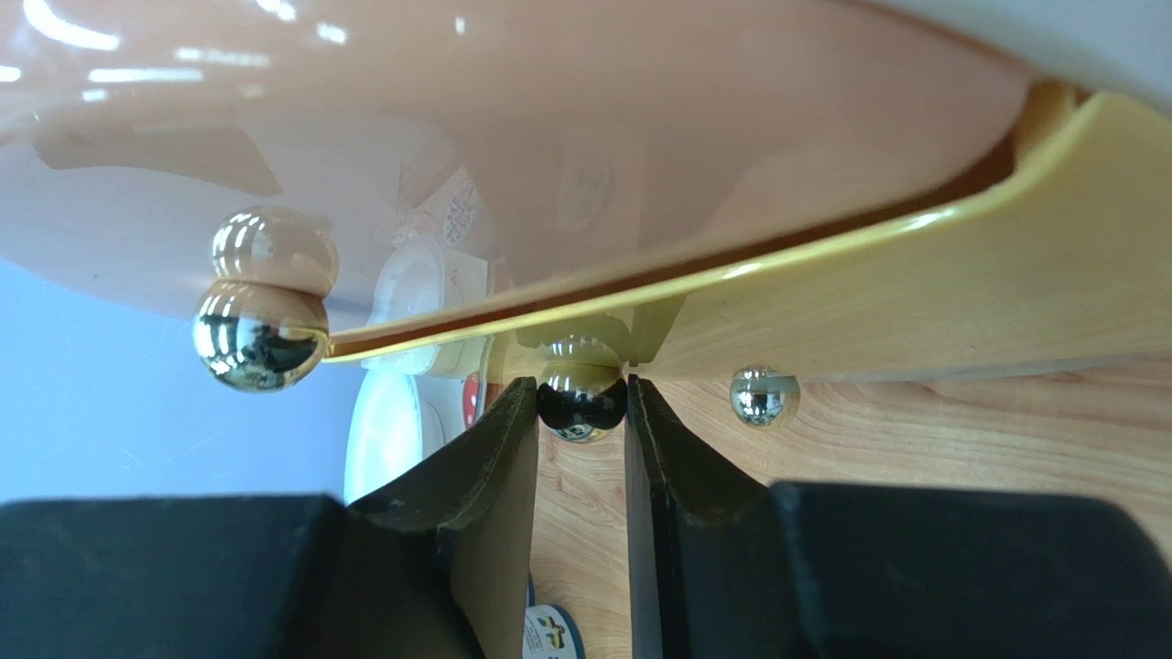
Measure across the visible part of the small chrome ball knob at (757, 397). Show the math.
Real size ~ 2.2 cm
Edge pixels: (730, 397), (799, 397)
Apparent size = 799 - 730 = 69 px
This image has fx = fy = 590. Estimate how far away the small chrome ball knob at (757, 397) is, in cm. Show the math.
Distance = focal length * real size / apparent size = 590 * 2.2 / 69 = 18.8 cm
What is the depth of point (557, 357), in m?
0.140
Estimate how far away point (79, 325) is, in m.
0.547
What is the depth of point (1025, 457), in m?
0.184
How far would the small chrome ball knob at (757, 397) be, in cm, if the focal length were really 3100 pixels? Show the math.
Distance = focal length * real size / apparent size = 3100 * 2.2 / 69 = 98.8 cm
